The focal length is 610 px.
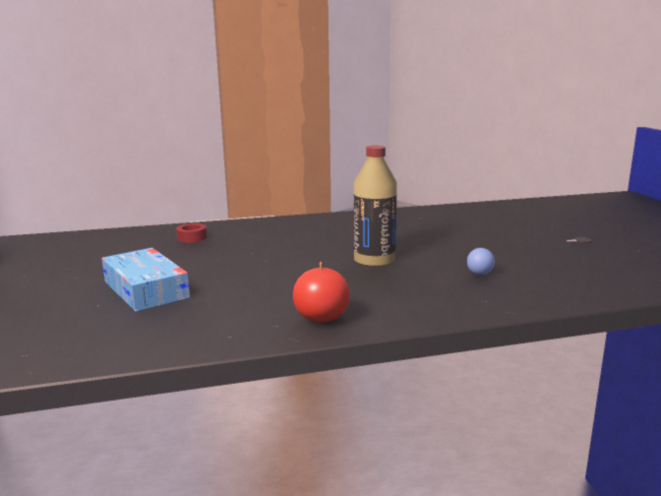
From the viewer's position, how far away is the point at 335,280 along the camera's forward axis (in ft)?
2.368

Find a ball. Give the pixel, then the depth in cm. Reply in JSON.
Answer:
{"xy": [480, 261], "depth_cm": 86.3}

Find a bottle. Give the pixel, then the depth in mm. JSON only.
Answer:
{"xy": [375, 211], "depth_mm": 903}

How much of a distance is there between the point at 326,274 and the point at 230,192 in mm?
1881

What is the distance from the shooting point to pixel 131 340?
2.332 ft

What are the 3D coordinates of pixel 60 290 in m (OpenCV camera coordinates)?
(-0.373, 0.059, 0.855)

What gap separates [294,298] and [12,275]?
464 mm

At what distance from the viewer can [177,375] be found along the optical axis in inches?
25.65

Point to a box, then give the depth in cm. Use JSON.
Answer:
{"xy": [146, 279], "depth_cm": 79.0}

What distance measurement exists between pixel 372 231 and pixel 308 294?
0.765 feet

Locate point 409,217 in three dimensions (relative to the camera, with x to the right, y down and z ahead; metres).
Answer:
(0.156, -0.061, 1.184)

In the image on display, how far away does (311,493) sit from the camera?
5.334 ft

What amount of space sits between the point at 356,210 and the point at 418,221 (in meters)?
0.264

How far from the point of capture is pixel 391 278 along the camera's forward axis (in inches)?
34.65

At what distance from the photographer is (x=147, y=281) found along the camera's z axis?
2.567 feet

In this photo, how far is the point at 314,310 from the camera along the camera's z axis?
2.345 ft

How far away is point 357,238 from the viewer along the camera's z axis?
93.3 centimetres
